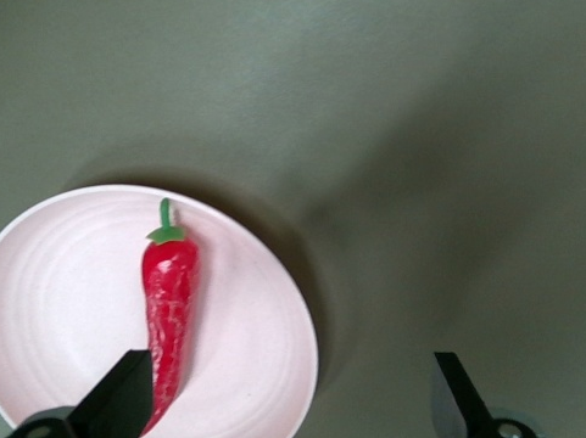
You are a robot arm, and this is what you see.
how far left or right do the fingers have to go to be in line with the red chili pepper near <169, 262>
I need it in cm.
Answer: 6.9 left
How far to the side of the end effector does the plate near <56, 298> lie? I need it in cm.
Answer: 14.7 left
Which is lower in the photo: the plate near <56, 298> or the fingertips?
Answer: the fingertips
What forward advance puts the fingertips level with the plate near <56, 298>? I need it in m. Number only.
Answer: 0.109
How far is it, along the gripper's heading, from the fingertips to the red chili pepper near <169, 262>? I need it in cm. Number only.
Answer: 8.0
